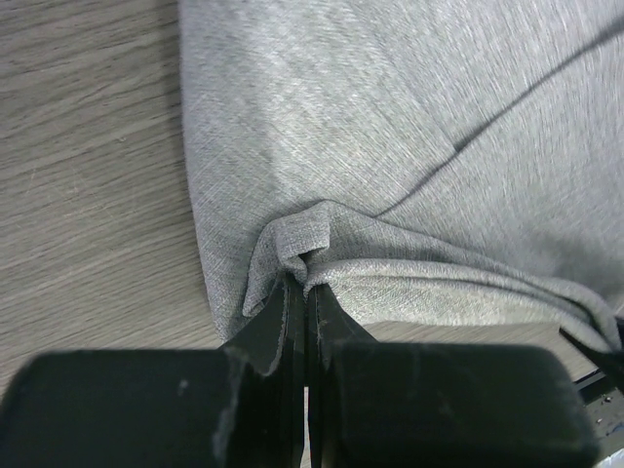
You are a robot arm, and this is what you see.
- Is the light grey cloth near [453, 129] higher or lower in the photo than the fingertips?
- higher
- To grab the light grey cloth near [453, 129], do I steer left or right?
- right
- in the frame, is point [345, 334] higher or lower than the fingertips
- lower
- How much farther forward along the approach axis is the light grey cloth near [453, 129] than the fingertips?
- approximately 4.8 cm
